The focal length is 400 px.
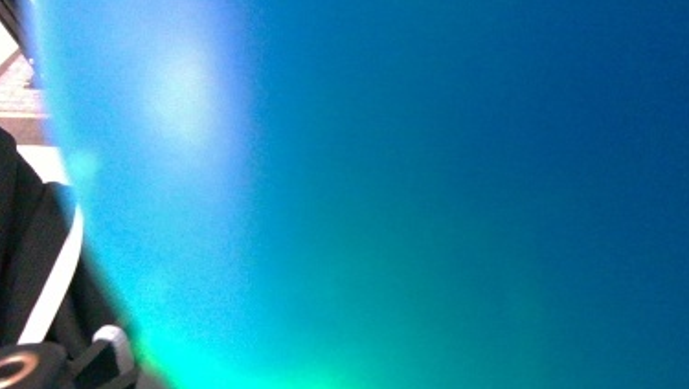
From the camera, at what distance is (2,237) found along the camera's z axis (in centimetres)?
30.4

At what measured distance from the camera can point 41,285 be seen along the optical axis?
309 millimetres

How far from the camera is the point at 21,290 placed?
0.303 m

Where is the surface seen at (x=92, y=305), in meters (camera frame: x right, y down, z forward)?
(-0.195, 0.086, 0.313)

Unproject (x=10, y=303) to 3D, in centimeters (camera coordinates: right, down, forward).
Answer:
(-24.5, 8.0, 29.7)

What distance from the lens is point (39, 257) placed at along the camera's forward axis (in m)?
0.319

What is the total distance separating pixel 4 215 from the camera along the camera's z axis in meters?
0.307

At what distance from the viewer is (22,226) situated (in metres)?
0.326

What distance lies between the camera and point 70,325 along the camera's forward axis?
29.9 cm

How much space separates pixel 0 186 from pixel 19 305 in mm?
91

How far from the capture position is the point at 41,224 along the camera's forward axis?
1.091 feet

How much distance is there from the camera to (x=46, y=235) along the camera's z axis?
1.081ft

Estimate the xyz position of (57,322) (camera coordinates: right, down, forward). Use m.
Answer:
(-0.211, 0.094, 0.299)
